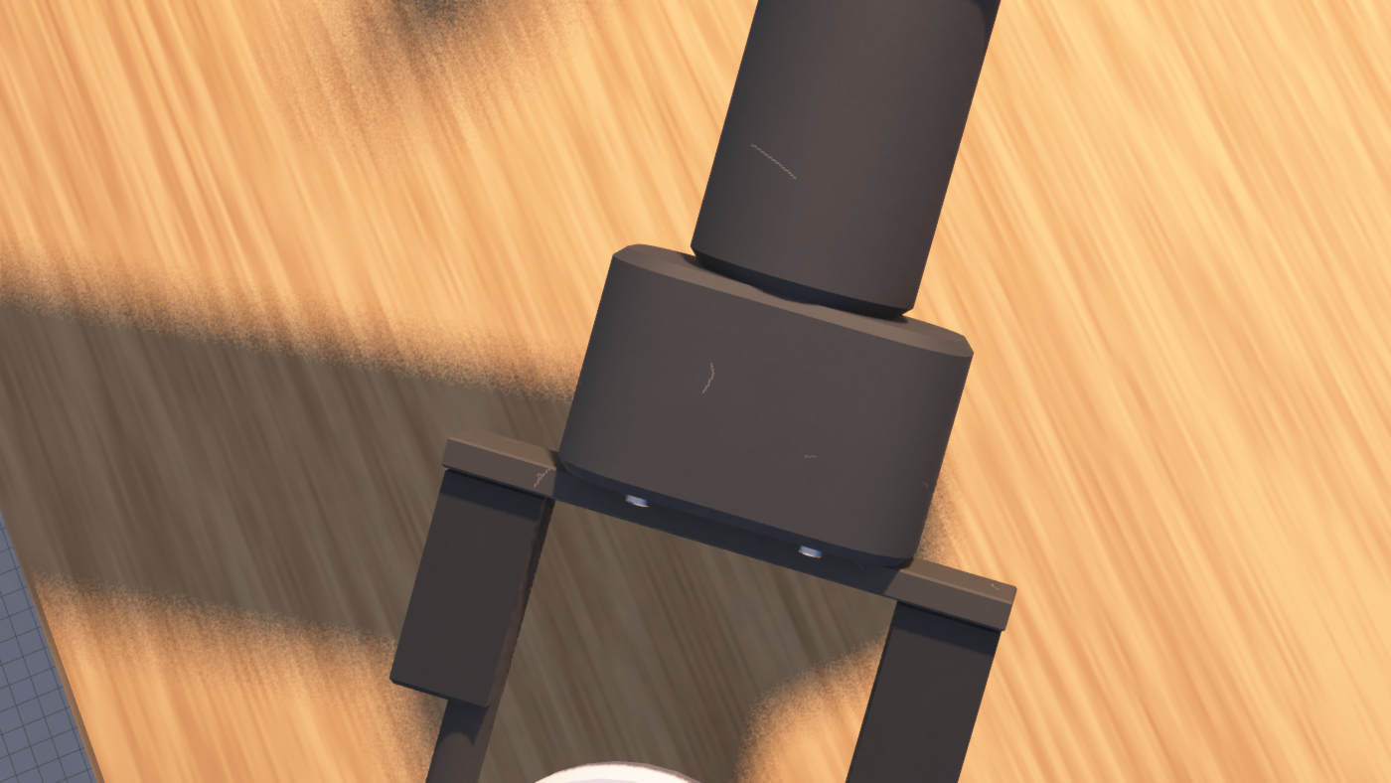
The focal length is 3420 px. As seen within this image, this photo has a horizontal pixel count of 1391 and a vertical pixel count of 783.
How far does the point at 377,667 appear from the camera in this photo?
78.0cm

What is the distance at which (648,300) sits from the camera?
636mm

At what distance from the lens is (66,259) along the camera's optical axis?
816mm

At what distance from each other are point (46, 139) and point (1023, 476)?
0.25 m

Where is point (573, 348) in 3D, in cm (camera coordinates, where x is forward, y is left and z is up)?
(80.2, 2.9, 1.0)

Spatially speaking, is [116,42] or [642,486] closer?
[642,486]

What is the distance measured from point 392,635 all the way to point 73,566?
7.7 centimetres

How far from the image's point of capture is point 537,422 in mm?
797

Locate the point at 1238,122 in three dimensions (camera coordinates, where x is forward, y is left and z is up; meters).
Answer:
(0.812, -0.129, 0.064)

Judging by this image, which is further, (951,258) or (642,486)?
(951,258)

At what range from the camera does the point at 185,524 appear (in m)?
0.79

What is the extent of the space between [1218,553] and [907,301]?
16.4 centimetres

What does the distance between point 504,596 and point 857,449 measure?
0.251ft

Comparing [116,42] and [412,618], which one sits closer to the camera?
[412,618]

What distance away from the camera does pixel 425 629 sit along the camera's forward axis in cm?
65.9

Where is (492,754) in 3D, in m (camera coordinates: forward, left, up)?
(0.772, 0.046, -0.082)

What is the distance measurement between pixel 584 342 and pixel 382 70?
0.09m

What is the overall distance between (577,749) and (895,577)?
150 mm

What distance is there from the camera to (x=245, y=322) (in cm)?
80.9

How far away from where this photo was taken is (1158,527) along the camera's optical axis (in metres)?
0.78

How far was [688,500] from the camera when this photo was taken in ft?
2.09
